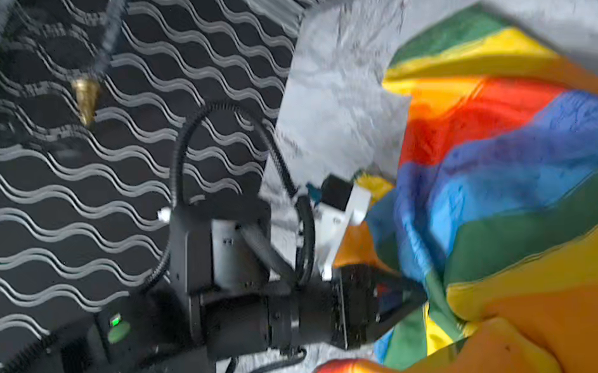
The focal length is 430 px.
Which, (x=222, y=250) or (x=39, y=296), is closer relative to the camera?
(x=222, y=250)

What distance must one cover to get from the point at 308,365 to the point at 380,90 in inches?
14.19

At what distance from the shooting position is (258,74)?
0.840 meters

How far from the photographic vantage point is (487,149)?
39.8cm

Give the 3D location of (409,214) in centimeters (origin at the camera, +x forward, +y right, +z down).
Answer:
(44.3, 11.9, 2.9)

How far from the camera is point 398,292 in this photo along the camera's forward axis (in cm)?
38.4

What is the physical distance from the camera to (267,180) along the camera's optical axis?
2.477ft

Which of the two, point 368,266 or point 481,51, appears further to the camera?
point 481,51

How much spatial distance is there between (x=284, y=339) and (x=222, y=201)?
11.4 centimetres

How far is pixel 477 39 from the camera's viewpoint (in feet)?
1.471

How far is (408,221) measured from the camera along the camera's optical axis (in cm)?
44.0

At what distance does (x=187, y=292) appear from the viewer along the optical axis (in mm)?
313

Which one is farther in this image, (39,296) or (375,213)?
(39,296)

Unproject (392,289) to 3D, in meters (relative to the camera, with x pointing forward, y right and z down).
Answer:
(0.381, 0.087, 0.089)

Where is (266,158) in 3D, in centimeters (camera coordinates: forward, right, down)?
(84.8, -5.6, -5.0)

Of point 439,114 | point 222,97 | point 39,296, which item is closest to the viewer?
point 439,114

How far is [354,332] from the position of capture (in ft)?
1.149

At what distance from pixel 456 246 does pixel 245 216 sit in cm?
19.7

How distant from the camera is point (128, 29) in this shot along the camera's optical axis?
71.1cm

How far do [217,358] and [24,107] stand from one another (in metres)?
0.472

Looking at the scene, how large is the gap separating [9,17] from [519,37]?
61.6 centimetres

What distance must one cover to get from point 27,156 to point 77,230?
0.361ft

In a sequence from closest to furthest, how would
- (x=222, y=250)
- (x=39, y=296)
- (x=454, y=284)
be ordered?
(x=222, y=250) → (x=454, y=284) → (x=39, y=296)
